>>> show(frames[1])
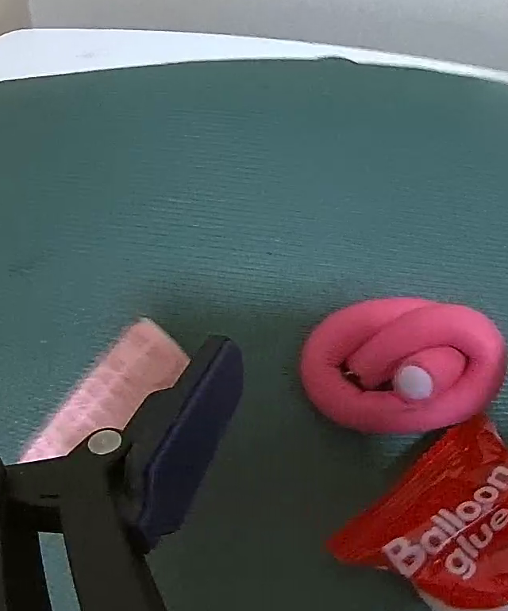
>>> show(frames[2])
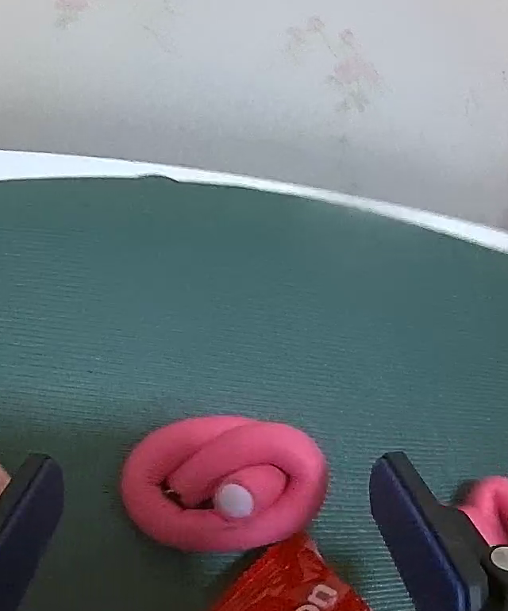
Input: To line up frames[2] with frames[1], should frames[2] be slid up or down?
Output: Up
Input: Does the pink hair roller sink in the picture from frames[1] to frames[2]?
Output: Yes
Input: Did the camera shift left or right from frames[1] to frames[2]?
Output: Right
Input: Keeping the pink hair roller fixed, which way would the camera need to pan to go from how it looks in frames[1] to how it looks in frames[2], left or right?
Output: Right
